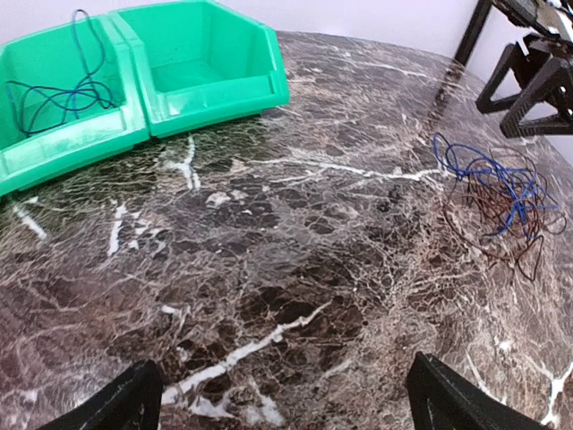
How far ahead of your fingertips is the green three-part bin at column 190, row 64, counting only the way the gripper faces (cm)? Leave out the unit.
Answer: 30.5
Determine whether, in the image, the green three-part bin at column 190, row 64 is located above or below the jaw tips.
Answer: above
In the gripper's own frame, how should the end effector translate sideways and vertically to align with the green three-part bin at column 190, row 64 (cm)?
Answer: left: 10.9 / up: 11.9
